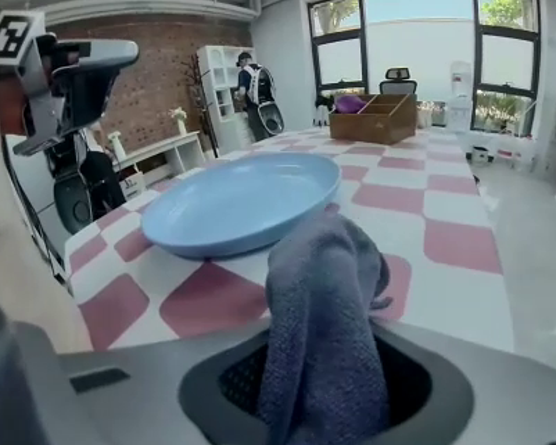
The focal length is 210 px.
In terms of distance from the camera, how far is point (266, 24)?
2.952m

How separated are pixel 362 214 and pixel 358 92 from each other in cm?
371.7

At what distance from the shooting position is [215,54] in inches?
103.55

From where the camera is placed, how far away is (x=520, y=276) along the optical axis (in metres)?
0.703

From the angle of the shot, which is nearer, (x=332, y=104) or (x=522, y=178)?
(x=522, y=178)

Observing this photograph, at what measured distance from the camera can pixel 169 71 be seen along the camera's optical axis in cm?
254.5

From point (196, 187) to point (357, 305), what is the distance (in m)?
0.319

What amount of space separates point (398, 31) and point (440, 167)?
3.558 meters

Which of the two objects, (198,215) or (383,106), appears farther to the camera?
(383,106)

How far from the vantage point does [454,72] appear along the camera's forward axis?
1600 millimetres

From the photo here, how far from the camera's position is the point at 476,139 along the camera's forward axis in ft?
6.099

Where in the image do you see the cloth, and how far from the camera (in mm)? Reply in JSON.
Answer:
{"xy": [325, 282], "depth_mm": 77}

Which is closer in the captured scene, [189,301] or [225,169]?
[189,301]

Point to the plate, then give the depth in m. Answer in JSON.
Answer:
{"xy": [240, 203], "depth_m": 0.290}

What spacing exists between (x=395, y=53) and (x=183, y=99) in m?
3.255

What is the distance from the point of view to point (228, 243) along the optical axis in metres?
0.171

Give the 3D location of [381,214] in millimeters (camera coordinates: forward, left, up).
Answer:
(205, -110, 9)

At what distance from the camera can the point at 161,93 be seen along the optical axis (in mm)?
2581

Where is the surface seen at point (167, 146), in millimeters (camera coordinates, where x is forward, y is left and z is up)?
(2366, 1336, 868)
